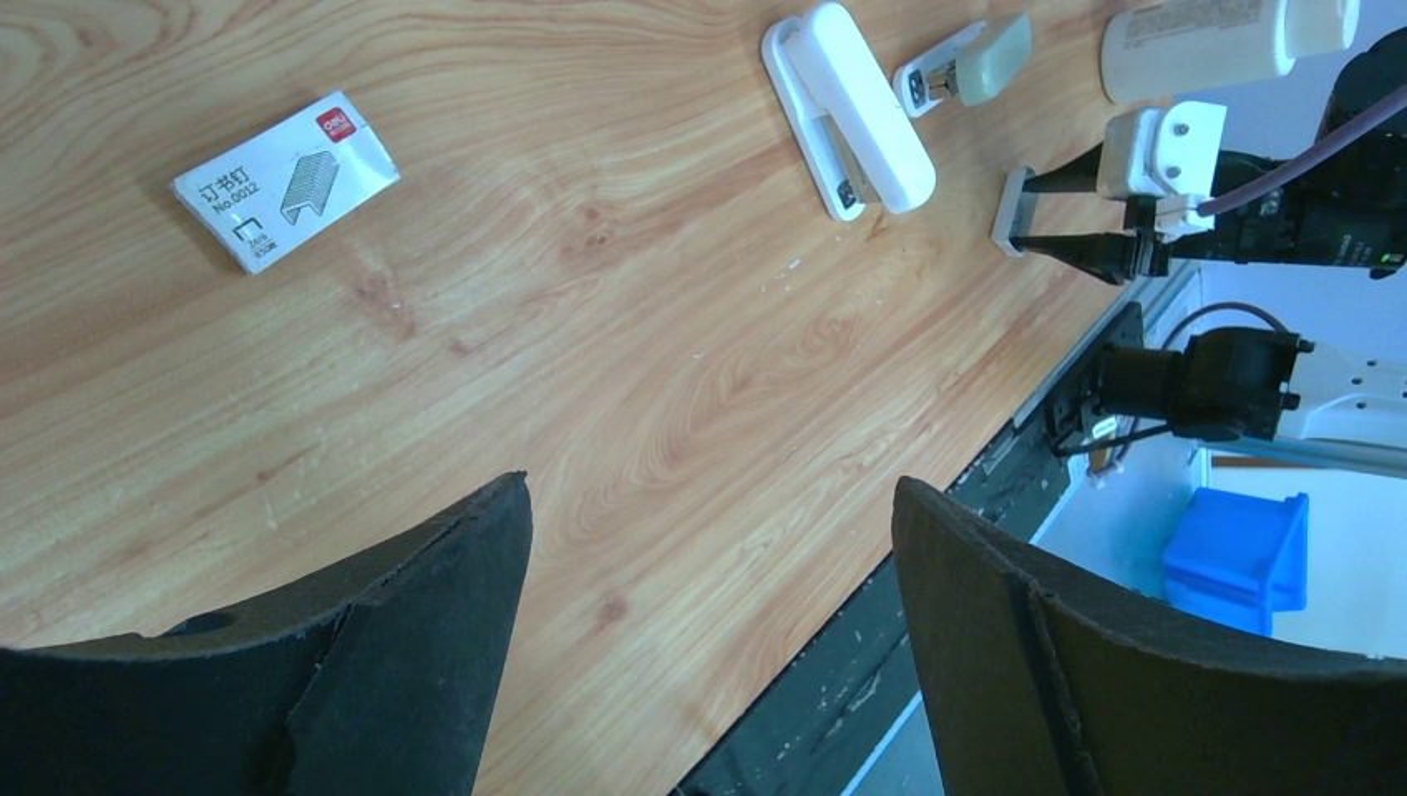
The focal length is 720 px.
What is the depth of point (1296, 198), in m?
0.376
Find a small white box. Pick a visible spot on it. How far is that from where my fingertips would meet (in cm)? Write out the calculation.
Where the fingertips would meet: at (709, 489), depth ≈ 14.9 cm
Small white box: at (296, 178), depth ≈ 20.9 cm
Ahead = object depth - fingertip depth = 20.9 - 14.9 = 6.0 cm
Right of the fingertips ≈ -12.2 cm
Down from the fingertips ≈ -8.4 cm
Total distance = √(ahead² + right² + down²) = √(6.0² + (-12.2)² + (-8.4)²) = 16.0 cm
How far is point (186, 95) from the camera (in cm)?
20.3
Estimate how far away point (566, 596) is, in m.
0.314
